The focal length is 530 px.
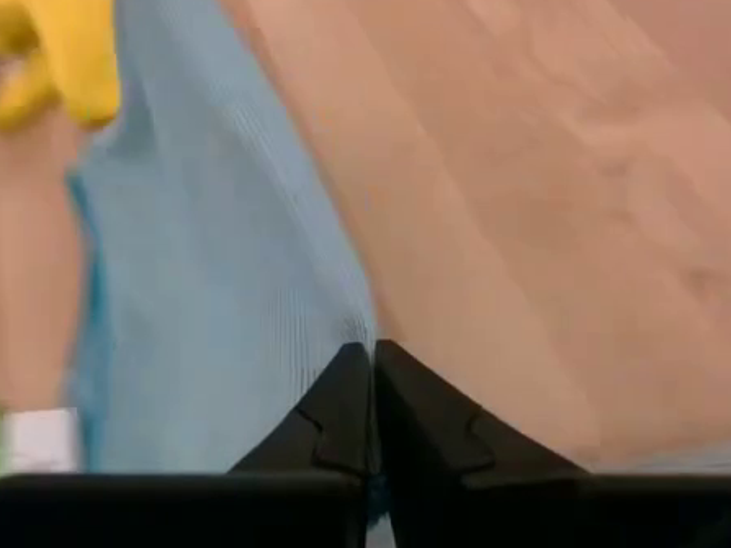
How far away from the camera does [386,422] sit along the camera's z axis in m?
0.087

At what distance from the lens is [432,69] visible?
24.7cm

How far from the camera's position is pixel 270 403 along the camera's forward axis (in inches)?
7.43

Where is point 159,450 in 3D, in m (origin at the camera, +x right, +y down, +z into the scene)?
(-0.083, 0.071, 0.204)

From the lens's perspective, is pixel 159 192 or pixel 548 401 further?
pixel 159 192

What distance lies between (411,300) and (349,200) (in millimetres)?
55

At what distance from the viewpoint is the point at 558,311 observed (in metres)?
0.196

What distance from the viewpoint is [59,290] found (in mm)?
255

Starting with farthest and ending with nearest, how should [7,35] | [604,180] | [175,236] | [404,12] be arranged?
[7,35] → [404,12] → [175,236] → [604,180]

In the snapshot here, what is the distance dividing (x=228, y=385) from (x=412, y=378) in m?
0.131

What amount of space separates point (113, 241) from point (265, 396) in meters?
0.119

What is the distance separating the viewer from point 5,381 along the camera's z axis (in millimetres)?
242

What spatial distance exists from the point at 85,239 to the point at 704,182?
273 millimetres

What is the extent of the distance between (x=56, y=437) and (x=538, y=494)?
0.235m

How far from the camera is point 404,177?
0.230 m

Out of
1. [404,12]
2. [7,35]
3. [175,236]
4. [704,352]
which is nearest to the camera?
[704,352]

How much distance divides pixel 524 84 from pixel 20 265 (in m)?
0.267

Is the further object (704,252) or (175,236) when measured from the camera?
(175,236)

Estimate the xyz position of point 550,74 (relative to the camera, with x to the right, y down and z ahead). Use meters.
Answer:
(0.077, -0.085, 0.231)

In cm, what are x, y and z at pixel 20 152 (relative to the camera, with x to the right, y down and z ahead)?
(-21.0, -7.4, 30.0)

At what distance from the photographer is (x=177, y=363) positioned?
0.214 metres

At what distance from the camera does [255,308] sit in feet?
0.655

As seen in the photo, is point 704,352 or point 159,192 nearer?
point 704,352
